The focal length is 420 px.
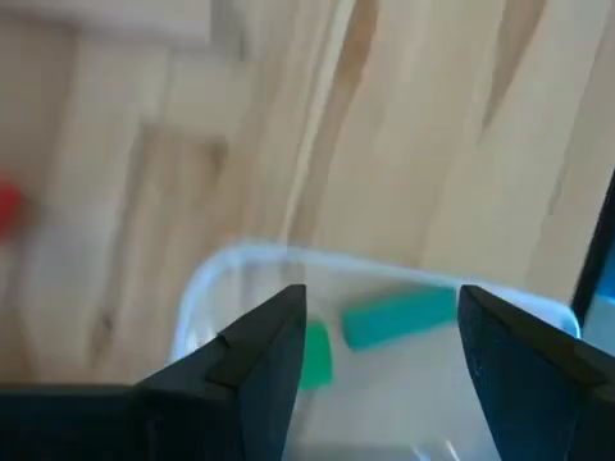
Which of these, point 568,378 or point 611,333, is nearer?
point 568,378

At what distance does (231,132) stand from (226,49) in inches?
1.66

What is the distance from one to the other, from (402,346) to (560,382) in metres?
0.220

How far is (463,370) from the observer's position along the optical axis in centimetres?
28.7

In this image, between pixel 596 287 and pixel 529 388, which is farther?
pixel 596 287

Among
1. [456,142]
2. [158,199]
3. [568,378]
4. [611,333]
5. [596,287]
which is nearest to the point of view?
[568,378]

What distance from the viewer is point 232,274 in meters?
0.239

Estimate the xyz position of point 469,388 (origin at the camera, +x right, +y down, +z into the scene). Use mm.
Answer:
(118, 116, 290)

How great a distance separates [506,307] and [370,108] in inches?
7.08

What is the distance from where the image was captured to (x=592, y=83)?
27.7 cm

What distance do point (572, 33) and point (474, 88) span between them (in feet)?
0.289

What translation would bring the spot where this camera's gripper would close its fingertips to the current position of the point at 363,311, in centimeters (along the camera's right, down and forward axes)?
(1.3, 3.0, 14.5)

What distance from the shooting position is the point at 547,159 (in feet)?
0.913

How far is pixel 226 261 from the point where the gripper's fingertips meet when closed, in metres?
0.146

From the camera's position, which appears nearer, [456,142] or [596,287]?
[456,142]

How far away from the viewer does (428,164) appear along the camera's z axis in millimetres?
257

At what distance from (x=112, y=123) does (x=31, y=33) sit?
49mm

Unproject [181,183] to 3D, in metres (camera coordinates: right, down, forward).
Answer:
(-0.065, -0.024, 0.226)

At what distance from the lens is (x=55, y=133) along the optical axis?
0.688ft

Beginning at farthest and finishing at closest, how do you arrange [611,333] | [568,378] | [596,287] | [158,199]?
1. [611,333]
2. [596,287]
3. [158,199]
4. [568,378]

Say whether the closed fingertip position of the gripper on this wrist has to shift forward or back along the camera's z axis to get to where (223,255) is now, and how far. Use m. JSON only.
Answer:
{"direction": "forward", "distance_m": 0.129}

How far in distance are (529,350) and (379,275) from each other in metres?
0.192

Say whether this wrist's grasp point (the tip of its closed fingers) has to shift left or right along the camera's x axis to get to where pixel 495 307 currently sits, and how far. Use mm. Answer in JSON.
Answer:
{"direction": "right", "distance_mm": 19}

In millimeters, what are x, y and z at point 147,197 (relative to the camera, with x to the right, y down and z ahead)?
(-81, -17, 223)

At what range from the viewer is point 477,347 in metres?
0.090

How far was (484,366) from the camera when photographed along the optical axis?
0.284ft

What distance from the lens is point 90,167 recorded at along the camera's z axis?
0.706 ft
